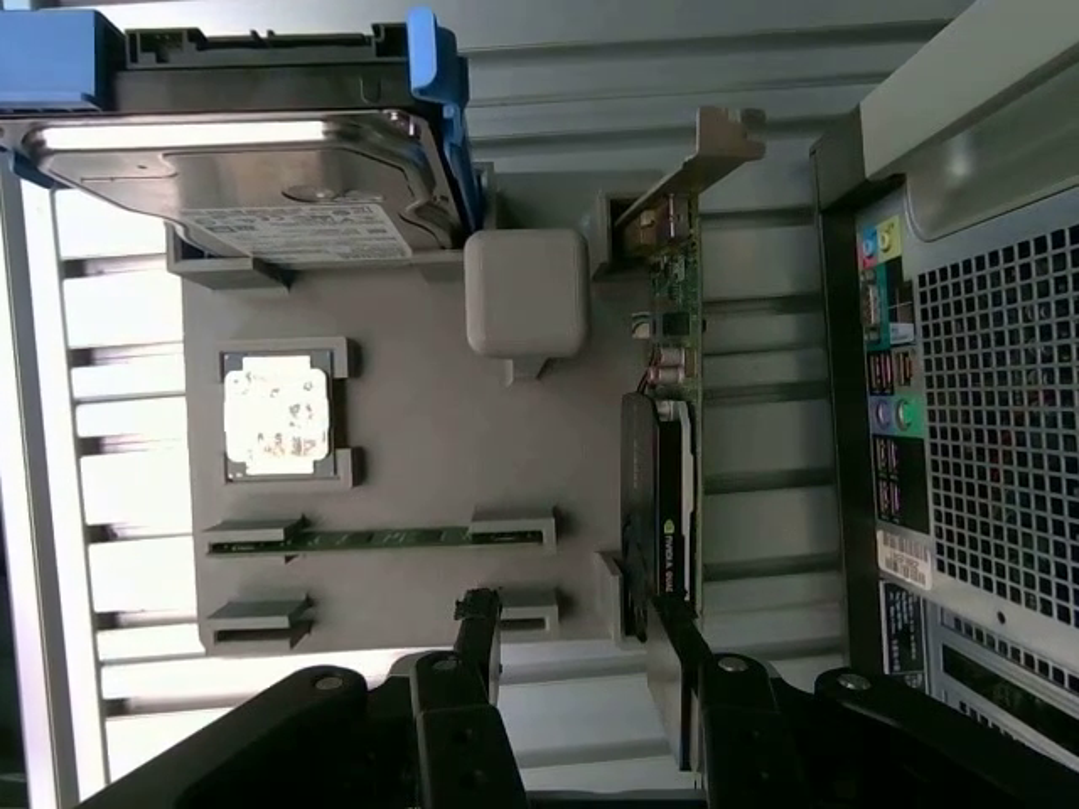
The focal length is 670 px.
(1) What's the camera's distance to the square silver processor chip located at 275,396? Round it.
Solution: About 28 cm.
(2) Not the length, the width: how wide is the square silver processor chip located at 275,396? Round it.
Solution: That'd be about 4 cm.
